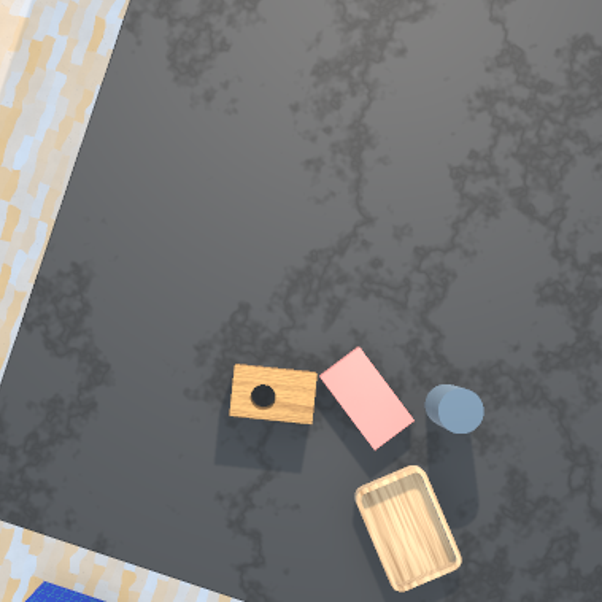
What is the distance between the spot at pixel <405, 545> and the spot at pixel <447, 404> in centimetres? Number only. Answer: 17.0
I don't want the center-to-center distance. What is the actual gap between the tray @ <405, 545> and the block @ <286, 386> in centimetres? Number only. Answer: 8.4
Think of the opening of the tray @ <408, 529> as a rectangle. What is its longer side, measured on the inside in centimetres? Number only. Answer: 9.9
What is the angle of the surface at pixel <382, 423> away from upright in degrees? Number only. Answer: 90
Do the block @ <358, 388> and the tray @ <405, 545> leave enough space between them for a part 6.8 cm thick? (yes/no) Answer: No.
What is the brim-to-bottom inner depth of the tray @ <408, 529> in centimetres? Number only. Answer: 1.6
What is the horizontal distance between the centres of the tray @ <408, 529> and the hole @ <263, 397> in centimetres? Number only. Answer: 19.7
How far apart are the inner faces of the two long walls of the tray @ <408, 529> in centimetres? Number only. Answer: 6.6
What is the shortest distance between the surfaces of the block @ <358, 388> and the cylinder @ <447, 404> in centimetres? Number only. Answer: 1.7
